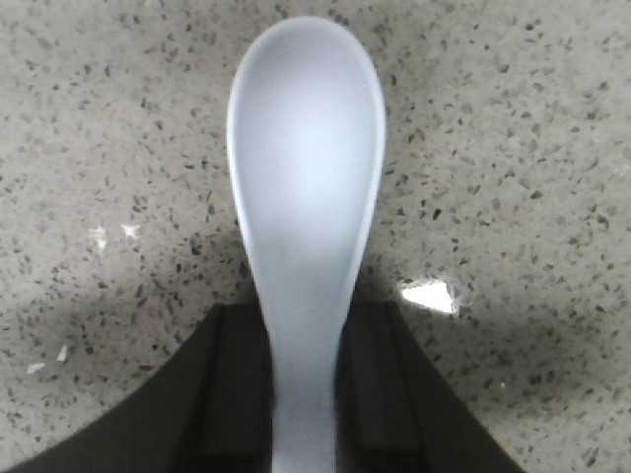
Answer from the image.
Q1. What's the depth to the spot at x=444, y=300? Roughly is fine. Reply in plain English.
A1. Estimated at 13 centimeters.

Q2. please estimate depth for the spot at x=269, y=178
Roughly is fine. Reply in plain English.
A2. The depth is 12 centimeters.

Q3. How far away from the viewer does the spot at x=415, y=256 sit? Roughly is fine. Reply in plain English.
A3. Maybe 13 centimeters.

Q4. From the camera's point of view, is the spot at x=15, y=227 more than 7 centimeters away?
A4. Yes

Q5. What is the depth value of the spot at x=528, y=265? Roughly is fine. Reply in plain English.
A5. 13 centimeters, roughly.

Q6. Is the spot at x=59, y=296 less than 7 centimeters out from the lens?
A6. No

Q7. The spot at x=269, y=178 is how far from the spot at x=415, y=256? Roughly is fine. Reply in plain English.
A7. Around 4 centimeters.

